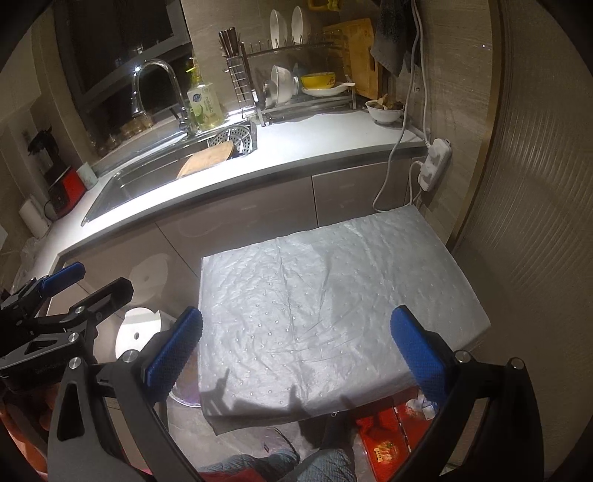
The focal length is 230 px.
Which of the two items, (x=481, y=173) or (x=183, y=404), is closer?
(x=481, y=173)

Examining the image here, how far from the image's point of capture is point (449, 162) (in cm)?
46.1

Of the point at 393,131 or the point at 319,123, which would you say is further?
the point at 319,123

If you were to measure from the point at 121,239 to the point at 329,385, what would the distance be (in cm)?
69.0

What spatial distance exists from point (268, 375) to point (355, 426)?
562 millimetres

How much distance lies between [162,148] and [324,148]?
0.78 m

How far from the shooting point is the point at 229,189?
0.54 metres

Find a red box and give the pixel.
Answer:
(386, 441)

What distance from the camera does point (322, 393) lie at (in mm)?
319

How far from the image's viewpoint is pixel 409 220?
1.765 ft

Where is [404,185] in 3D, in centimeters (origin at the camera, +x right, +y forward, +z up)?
(33.0, 62.3, 17.7)

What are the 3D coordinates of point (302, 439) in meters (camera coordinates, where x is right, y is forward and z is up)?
(0.027, 0.746, -0.874)

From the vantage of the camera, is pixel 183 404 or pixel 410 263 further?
pixel 183 404

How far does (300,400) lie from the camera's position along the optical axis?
0.32m

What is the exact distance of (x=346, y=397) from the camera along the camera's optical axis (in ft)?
1.03

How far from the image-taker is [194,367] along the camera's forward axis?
2.133ft

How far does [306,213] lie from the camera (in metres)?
0.64

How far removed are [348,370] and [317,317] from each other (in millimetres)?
119
